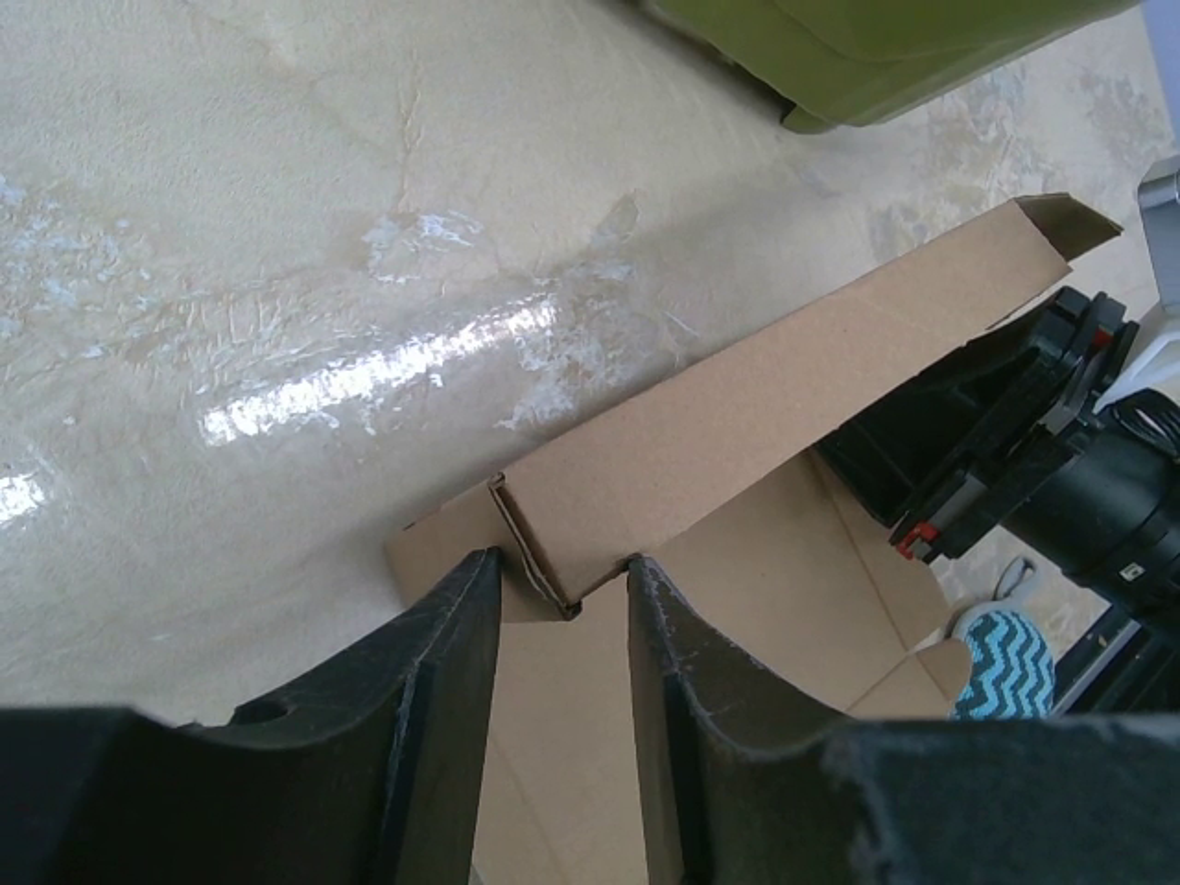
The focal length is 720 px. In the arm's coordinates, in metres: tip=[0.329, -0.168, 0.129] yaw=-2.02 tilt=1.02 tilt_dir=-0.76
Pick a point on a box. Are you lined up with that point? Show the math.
Box: pixel (697, 474)
Going straight down, the gripper lands at: (562, 567)
Gap right in the image ~ 0.027 m
Gap up in the image ~ 0.020 m
Image right, in the arm's axes = (cos(yaw), sin(yaw)) = (cos(-2.02), sin(-2.02)) = (-0.434, -0.901)
Image up, in the arm's axes = (-sin(yaw), cos(yaw)) = (0.901, -0.434)
Move = gap right * image right + gap up * image up = 0.027 * (-0.434, -0.901) + 0.020 * (0.901, -0.434) = (0.006, -0.033) m
Target = tip + move = (0.329, -0.168) + (0.006, -0.033) = (0.335, -0.201) m
Length of the move = sqrt(0.006**2 + (-0.033)**2) = 0.034 m
Lined up (within 0.02 m)? 0.034 >= 0.02, so no
